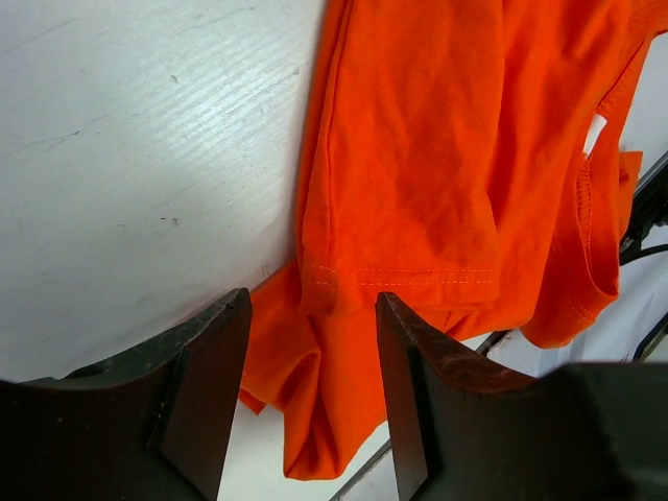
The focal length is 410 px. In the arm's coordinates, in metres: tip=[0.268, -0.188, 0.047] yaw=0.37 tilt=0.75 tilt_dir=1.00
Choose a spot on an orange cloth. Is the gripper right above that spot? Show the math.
Orange cloth: pixel (451, 193)
Spot straight below the gripper: (267, 266)
Offset right in the picture ≈ 0.081 m
Offset up in the picture ≈ 0.023 m
Picture right, in the arm's axes = (cos(yaw), sin(yaw)) = (cos(0.37), sin(0.37)) = (0.932, 0.362)
Picture up, in the arm's axes = (-sin(yaw), cos(yaw)) = (-0.362, 0.932)
Move = offset right × picture right + offset up × picture up = 0.081 × (0.932, 0.362) + 0.023 × (-0.362, 0.932) = (0.067, 0.051) m
Target = tip + move = (0.268, -0.188) + (0.067, 0.051) = (0.335, -0.137) m
Distance to move = √(0.067² + 0.051²) = 0.084 m
Lined up (within 0.02 m)? 0.084 ≥ 0.02, so no
